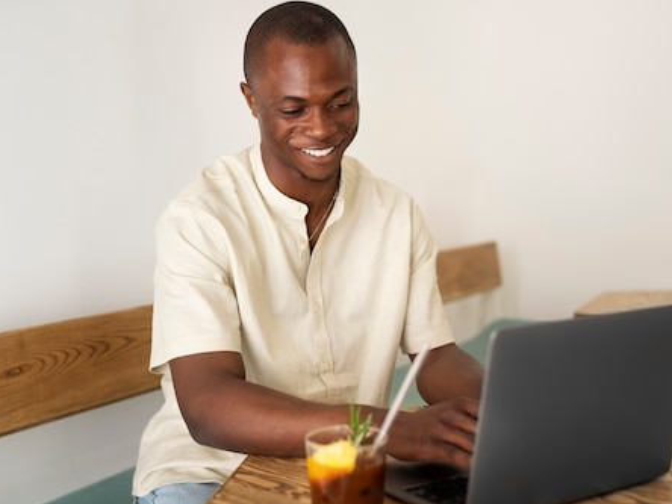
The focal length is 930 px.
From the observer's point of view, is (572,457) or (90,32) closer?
(572,457)

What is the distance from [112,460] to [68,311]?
0.44 metres

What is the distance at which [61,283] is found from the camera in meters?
2.30

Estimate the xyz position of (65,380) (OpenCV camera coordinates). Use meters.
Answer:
(-0.59, 0.28, 2.03)

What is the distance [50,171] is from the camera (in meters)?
2.26

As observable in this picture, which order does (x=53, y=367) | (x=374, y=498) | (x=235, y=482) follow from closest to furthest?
(x=374, y=498) → (x=235, y=482) → (x=53, y=367)

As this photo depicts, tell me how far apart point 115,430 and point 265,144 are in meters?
1.14

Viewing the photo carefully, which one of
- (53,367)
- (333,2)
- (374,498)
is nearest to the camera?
(374,498)

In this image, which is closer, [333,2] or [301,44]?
[301,44]

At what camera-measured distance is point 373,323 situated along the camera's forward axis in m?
1.73

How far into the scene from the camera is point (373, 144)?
3373 millimetres

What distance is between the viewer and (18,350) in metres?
1.93

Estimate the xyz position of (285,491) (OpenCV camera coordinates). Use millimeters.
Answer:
(-62, 291, 1135)

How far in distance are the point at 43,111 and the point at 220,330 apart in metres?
1.06

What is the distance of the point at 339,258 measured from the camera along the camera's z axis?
5.64 feet

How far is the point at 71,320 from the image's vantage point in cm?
206

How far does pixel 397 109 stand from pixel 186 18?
1.13m

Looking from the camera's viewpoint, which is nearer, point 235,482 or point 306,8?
point 235,482

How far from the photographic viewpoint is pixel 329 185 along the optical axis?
1.71m

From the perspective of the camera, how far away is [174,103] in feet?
8.40

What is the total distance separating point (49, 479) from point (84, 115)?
899 millimetres

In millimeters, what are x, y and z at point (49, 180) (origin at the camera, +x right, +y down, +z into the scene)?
(-693, -172, 2254)

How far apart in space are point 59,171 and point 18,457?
691 mm
